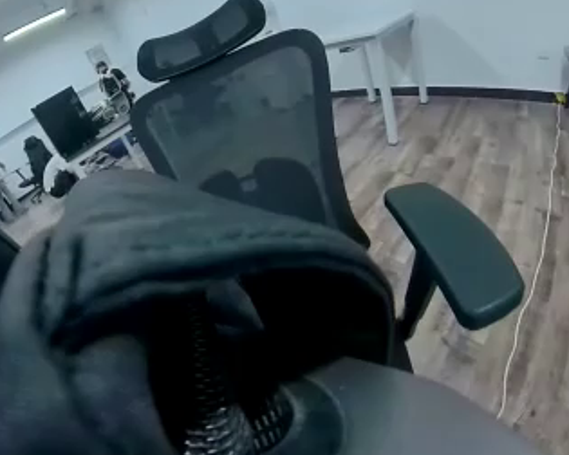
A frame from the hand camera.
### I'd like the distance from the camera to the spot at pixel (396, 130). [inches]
74.1 in from the camera.

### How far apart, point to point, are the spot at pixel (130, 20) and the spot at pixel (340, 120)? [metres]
I'd say 4.653 m.

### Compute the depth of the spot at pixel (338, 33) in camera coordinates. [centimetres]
The spot at pixel (338, 33) sits about 169.9 cm away.

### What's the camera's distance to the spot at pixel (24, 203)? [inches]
Depth: 144.4 in.

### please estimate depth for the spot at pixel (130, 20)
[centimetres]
Its depth is about 376.6 cm.

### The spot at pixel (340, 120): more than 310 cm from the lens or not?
no

